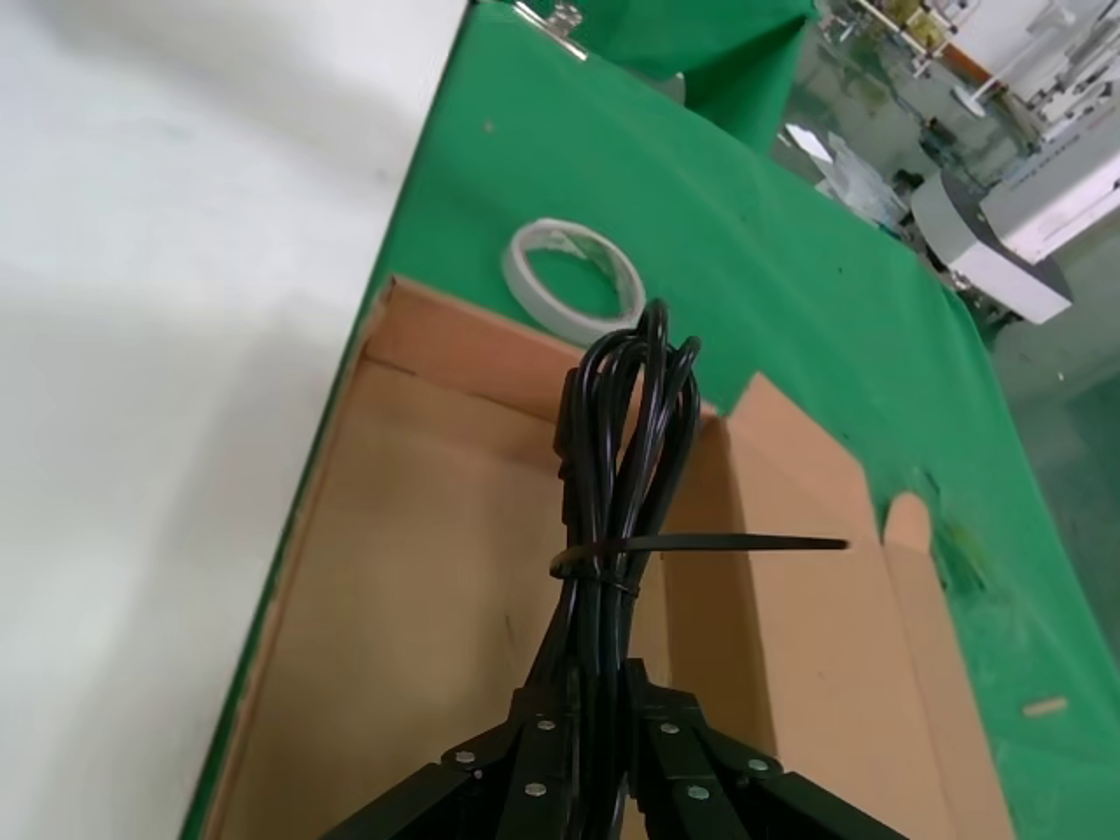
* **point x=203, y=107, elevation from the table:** 0 cm.
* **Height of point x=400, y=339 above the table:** 2 cm.
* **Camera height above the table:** 25 cm.
